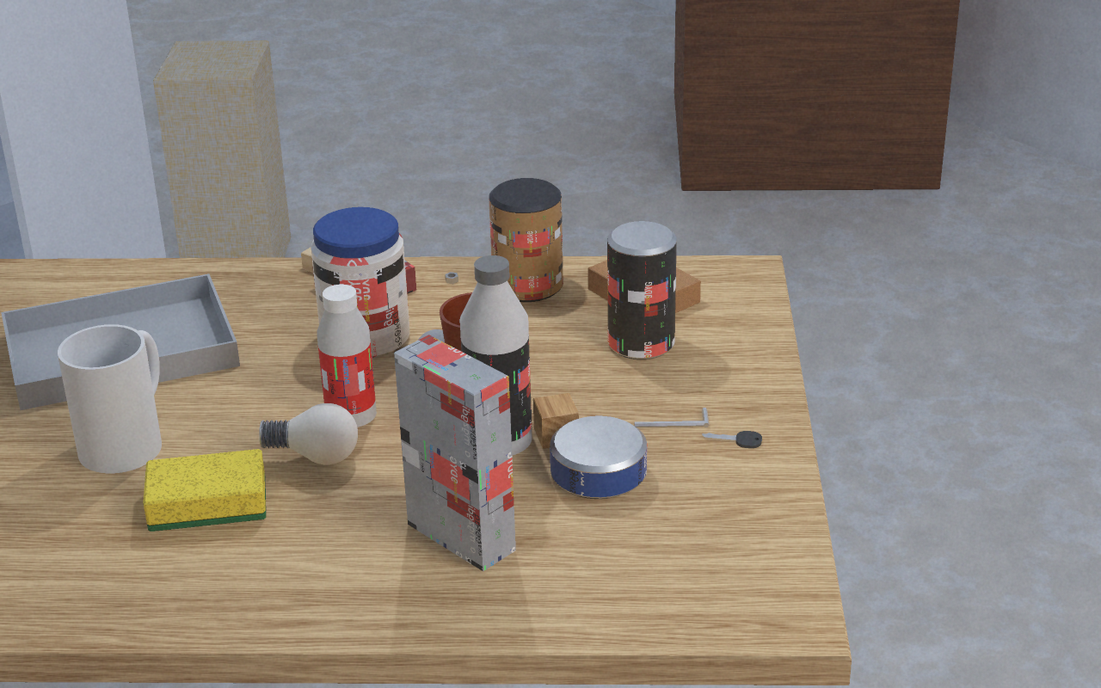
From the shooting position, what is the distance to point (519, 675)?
135.2 cm

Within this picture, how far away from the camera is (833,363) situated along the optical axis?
135.54 inches

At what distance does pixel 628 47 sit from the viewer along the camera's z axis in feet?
15.94

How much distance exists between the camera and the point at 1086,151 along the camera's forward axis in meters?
4.15

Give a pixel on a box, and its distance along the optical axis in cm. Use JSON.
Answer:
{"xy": [457, 451], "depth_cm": 138.7}

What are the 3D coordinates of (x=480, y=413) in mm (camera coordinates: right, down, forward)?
(-54, 54, 1353)

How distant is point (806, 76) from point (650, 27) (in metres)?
1.13

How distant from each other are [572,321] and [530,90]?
2.92 metres

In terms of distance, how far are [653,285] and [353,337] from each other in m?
0.29

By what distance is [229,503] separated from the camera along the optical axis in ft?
4.86

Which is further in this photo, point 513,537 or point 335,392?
point 335,392

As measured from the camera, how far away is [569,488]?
4.958ft

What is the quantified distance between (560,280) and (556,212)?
0.08m

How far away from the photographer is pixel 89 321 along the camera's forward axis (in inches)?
70.21

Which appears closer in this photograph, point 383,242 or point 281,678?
point 281,678

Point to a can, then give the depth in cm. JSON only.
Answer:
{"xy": [528, 236], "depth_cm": 175.8}

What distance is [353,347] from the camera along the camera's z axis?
1571 mm

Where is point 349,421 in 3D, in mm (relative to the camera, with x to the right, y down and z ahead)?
(-178, 69, 1545)

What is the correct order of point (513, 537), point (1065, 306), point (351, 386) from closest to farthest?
point (513, 537)
point (351, 386)
point (1065, 306)
